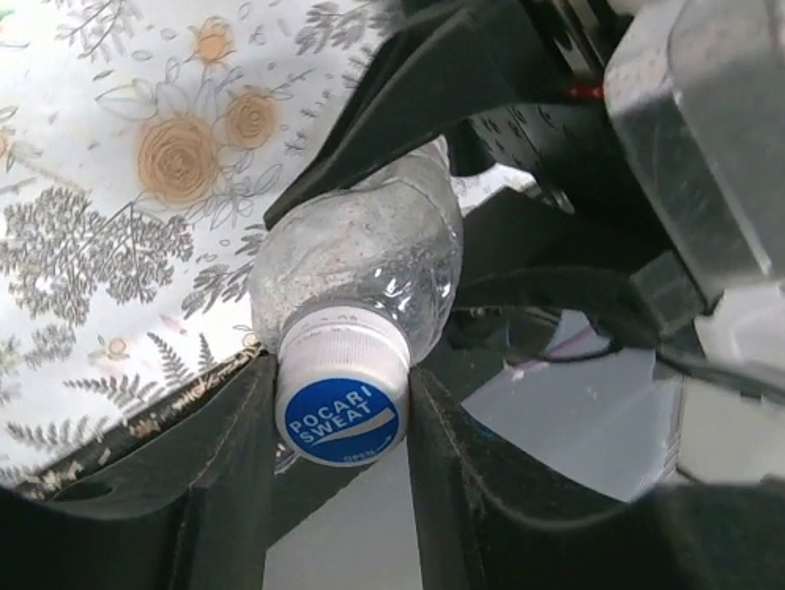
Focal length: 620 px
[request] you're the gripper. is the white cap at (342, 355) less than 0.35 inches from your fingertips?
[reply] No
